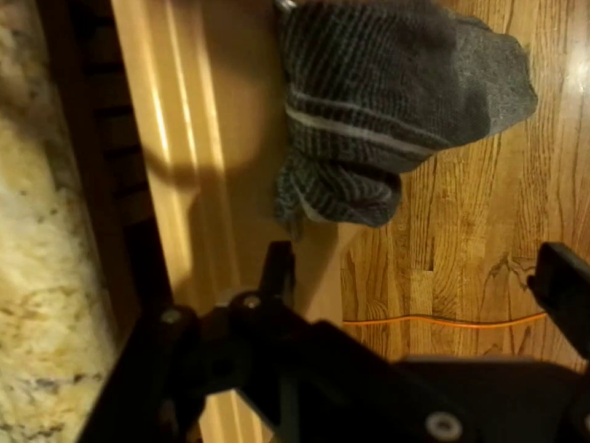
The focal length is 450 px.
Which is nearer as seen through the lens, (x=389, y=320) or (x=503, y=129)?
(x=503, y=129)

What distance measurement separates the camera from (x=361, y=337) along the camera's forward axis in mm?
1205

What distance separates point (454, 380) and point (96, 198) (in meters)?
0.119

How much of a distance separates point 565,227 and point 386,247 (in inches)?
15.32

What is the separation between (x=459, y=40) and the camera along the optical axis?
0.936 ft

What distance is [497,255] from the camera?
97.3 cm

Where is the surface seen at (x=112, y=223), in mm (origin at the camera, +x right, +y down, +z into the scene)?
(-61, 1, 158)

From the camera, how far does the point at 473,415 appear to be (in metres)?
0.079

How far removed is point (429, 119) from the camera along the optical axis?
229mm

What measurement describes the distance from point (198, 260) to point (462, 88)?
0.680ft

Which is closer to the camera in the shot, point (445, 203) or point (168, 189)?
point (168, 189)

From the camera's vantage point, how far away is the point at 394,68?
0.201m

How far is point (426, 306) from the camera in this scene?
1.091 metres

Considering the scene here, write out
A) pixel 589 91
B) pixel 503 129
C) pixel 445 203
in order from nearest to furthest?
pixel 503 129 < pixel 589 91 < pixel 445 203

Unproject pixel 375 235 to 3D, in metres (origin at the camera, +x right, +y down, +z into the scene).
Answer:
(0.197, 0.035, 1.081)

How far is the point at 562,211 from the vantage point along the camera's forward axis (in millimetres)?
886

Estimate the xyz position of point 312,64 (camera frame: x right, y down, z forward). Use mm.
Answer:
(7, -62, 177)

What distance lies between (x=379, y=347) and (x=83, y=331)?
113.3 centimetres

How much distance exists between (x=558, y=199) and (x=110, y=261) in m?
0.943

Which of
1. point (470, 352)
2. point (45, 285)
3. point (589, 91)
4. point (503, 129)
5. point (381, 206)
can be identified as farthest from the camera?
point (470, 352)

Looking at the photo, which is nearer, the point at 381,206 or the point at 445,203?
the point at 381,206

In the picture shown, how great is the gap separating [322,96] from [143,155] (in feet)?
0.233

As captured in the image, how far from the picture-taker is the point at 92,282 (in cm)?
14.1
